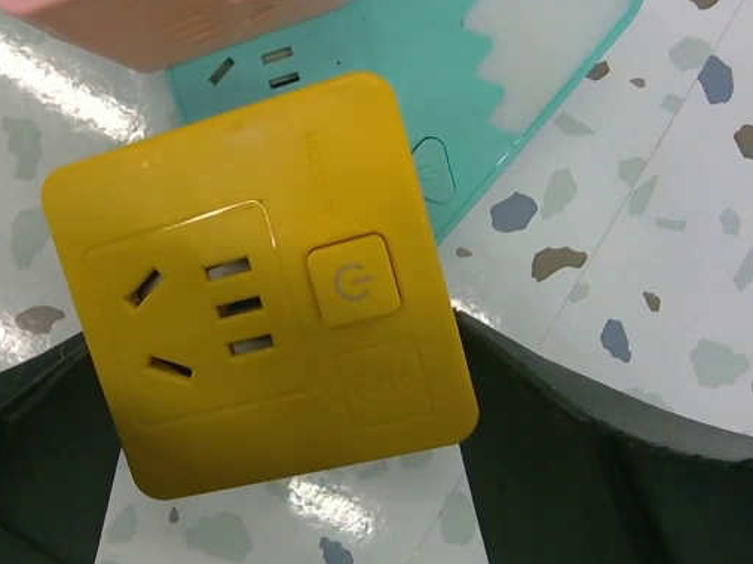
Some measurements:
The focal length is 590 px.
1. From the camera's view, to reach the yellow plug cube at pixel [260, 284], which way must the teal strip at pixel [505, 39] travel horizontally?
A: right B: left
B
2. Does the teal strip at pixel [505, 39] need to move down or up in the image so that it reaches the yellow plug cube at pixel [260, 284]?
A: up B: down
B
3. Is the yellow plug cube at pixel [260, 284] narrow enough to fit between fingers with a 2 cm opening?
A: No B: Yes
A
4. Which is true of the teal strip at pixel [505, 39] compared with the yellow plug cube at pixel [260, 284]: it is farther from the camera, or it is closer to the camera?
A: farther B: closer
A
